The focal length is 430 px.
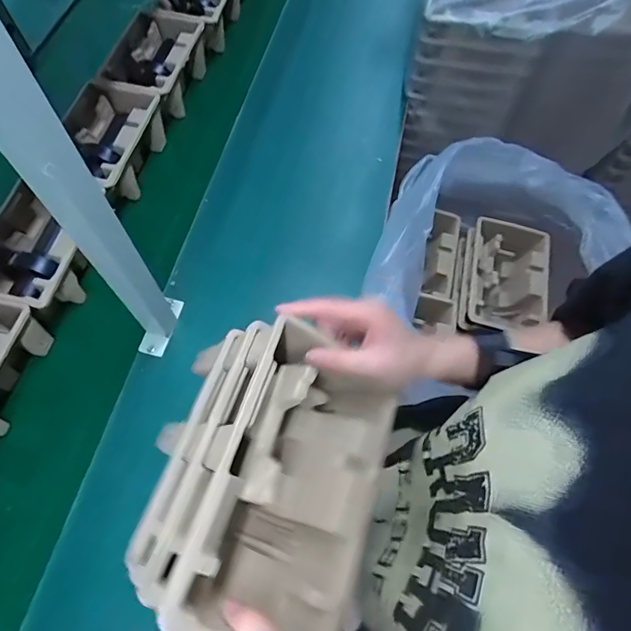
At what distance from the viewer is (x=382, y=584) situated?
338mm

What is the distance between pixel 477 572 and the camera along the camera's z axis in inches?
9.67

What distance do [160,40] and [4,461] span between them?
829 millimetres

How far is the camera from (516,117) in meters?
0.91

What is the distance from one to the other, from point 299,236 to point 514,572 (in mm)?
1113

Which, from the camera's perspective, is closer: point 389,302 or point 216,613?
point 216,613

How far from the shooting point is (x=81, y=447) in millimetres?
805

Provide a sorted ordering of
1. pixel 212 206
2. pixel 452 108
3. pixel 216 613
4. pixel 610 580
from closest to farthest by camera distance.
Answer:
pixel 610 580 < pixel 216 613 < pixel 452 108 < pixel 212 206

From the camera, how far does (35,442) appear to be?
2.388 feet

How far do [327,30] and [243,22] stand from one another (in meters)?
0.22

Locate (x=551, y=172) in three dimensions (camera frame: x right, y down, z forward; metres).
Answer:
(0.426, -0.260, 0.789)

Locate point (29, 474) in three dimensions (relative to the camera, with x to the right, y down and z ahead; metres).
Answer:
(-0.483, 0.268, 0.723)

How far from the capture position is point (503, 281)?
35.80 inches

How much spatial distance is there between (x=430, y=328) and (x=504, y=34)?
546mm

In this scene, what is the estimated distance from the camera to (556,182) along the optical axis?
0.81 metres

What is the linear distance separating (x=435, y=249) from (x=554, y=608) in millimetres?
738

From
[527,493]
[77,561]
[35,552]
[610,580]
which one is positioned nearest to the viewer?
[610,580]

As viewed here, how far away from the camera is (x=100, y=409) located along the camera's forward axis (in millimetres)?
825

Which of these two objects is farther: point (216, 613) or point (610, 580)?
point (216, 613)

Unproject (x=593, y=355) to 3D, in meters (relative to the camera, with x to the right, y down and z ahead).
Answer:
(0.154, 0.022, 0.245)

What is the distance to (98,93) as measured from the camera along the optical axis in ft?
2.52

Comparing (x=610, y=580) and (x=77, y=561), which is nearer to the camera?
(x=610, y=580)

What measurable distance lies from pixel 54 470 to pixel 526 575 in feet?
2.64
